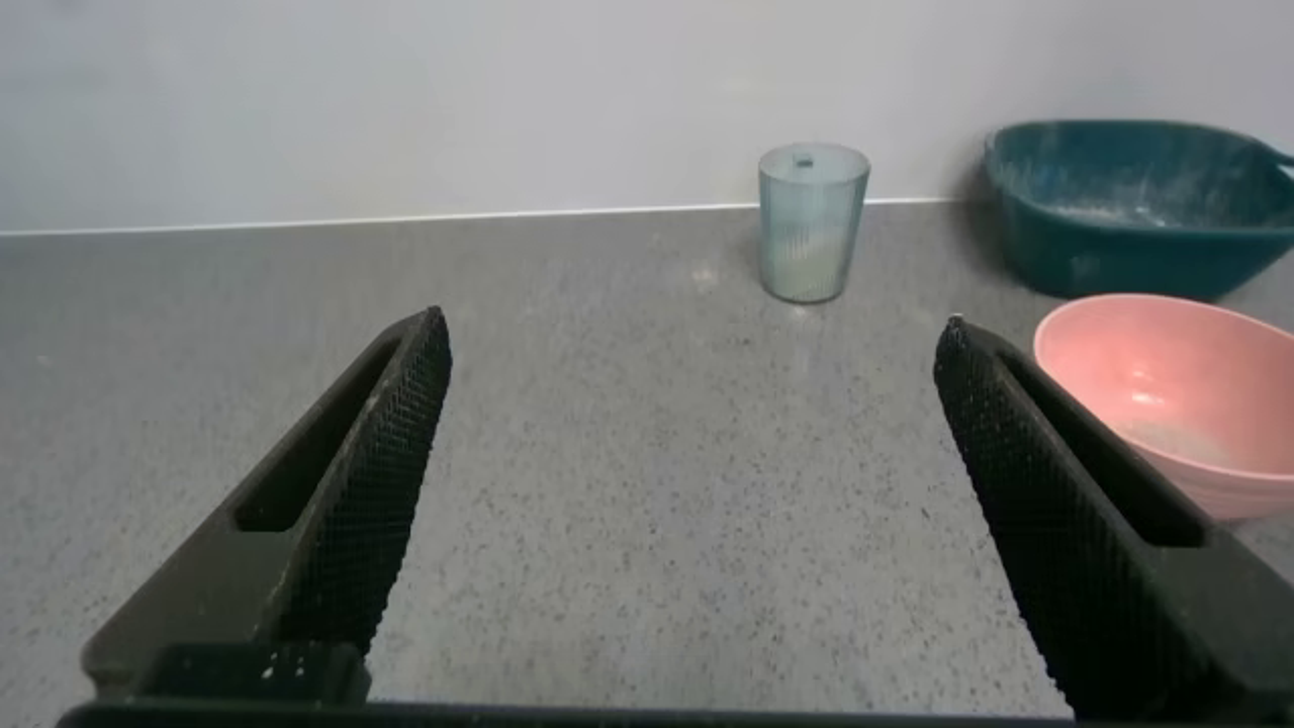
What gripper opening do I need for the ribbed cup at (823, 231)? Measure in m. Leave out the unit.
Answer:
0.071
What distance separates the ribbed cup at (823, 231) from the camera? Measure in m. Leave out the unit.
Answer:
0.493
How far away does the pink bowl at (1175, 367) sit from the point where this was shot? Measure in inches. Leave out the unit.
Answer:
15.5
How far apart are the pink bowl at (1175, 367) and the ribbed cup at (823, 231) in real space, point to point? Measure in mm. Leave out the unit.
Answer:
235
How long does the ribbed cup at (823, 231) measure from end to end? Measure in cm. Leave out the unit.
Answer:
13.0
